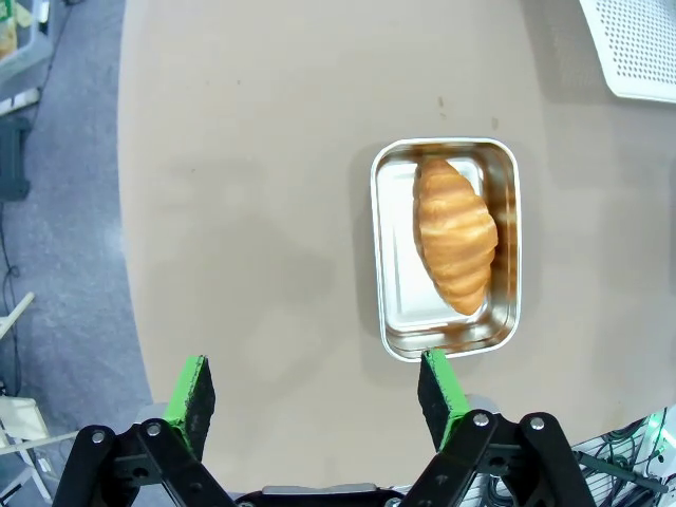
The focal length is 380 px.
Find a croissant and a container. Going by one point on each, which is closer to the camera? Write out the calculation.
Croissant: pixel (454, 226), depth ≈ 30.6 cm
Container: pixel (418, 322), depth ≈ 36.9 cm
Depths: 30.6 < 36.9
Answer: croissant
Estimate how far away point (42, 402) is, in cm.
138.4
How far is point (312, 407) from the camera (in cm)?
38.8
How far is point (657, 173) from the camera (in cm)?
34.2
